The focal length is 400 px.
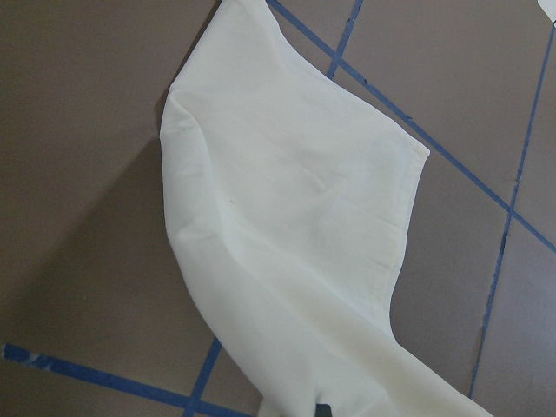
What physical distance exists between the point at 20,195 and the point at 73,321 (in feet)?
0.345

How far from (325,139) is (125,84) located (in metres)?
0.211

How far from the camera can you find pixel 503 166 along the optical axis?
2.120 ft

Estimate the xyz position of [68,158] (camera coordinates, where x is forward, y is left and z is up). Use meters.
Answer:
(0.320, 0.167, 0.041)

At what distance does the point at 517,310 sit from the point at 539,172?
0.247 m

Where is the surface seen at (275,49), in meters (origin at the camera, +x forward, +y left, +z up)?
(0.421, 0.003, 0.168)

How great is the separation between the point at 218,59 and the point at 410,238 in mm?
320

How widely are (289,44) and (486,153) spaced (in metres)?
0.372

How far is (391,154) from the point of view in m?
0.505

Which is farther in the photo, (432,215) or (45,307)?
(432,215)

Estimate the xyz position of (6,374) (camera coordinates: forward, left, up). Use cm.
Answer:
(29.1, 19.7, -11.9)

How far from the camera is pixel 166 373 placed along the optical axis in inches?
13.79

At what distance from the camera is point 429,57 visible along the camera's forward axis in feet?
1.848

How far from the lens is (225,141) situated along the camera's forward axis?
38.4 cm

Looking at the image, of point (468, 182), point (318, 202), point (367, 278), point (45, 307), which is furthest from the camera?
point (468, 182)

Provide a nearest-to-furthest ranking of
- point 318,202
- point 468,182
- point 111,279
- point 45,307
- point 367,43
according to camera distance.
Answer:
point 45,307 < point 111,279 < point 318,202 < point 367,43 < point 468,182

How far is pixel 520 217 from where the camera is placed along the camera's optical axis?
66.4cm

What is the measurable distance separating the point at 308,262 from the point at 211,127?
0.169m

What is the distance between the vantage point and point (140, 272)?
0.344 m

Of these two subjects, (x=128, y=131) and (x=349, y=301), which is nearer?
(x=128, y=131)

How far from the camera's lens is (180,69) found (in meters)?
0.374

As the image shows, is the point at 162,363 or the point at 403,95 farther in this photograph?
the point at 403,95

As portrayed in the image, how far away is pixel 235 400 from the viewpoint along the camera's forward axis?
1.255ft
